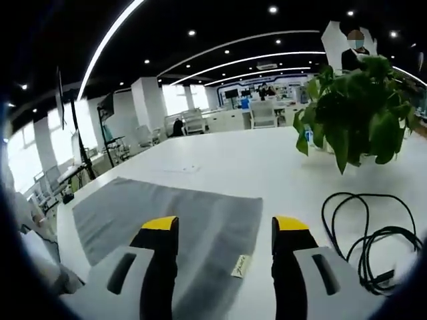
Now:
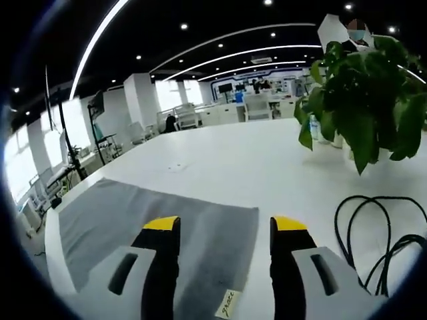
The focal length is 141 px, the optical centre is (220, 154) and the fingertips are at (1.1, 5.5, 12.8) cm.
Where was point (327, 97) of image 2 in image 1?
[318, 113]
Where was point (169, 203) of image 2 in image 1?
[187, 197]
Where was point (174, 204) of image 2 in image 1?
[192, 197]
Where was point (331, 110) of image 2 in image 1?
[322, 122]
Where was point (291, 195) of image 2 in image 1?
[288, 191]
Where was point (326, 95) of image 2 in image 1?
[317, 111]
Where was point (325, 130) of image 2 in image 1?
[316, 139]
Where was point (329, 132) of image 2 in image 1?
[320, 141]
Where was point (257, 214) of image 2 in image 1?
[261, 202]
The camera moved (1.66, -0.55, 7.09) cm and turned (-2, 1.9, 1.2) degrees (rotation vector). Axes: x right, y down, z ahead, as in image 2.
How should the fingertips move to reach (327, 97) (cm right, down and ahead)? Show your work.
Match in image 1: (318, 113)
Lens distortion: too large to triangulate
Depth by eye ≈ 19.5 cm
Right of the camera ≈ 20.3 cm
Down from the camera ≈ -10.9 cm
Offset = (right, down, depth) - fingertips = (20.3, -10.9, 19.5) - (1.1, 5.5, 12.8) = (19.2, -16.4, 6.7) cm
Would closing now pinch that exact spot? no
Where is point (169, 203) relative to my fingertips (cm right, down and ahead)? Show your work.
Match in image 1: (187, 197)
Lens distortion: too large to triangulate
Depth by eye ≈ 28.2 cm
Right of the camera ≈ -11.4 cm
Down from the camera ≈ 10.7 cm
Offset = (right, down, depth) - fingertips = (-11.4, 10.7, 28.2) - (1.1, 5.5, 12.8) = (-12.5, 5.2, 15.4) cm
Would closing now pinch that exact spot? no
